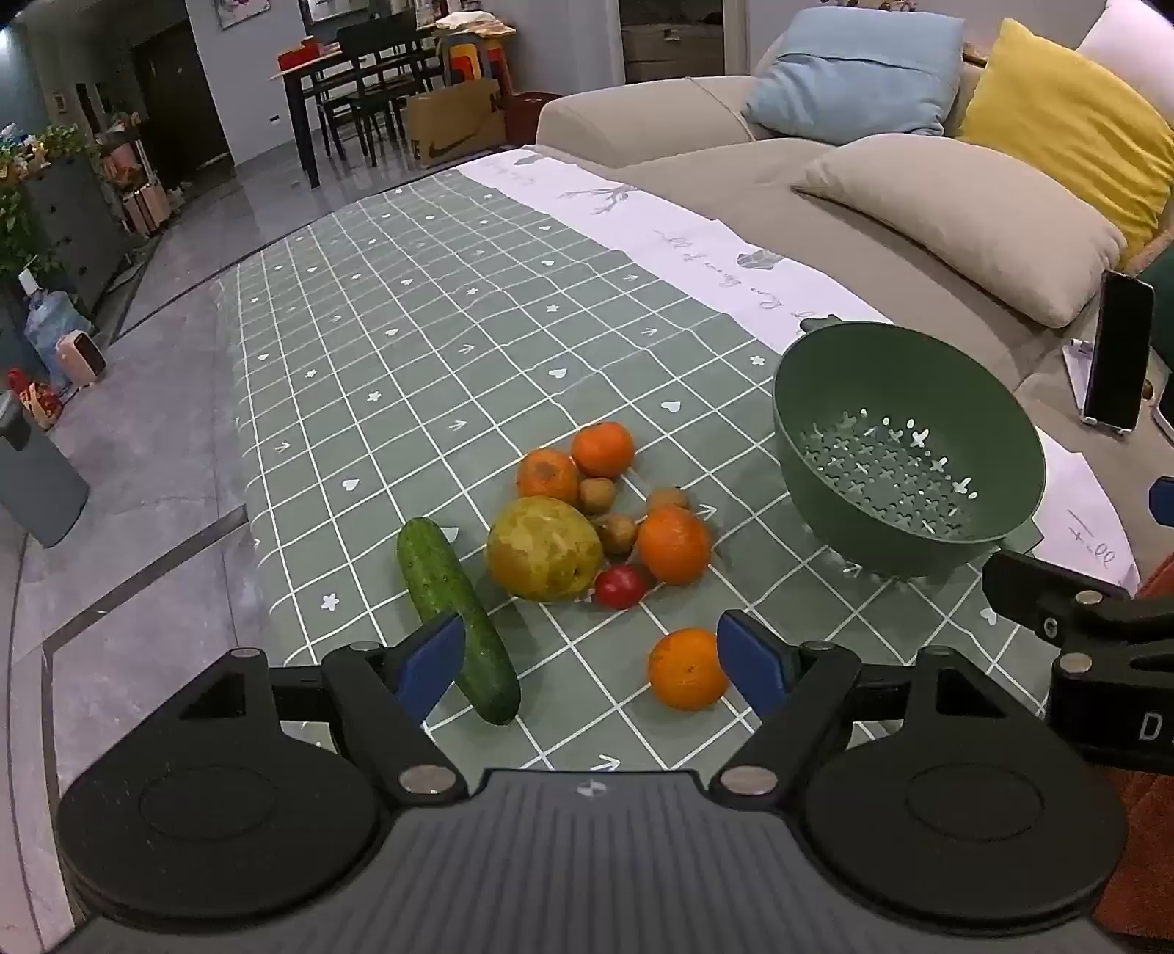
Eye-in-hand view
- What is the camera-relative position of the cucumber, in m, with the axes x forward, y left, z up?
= 0.314, 0.093, -0.050
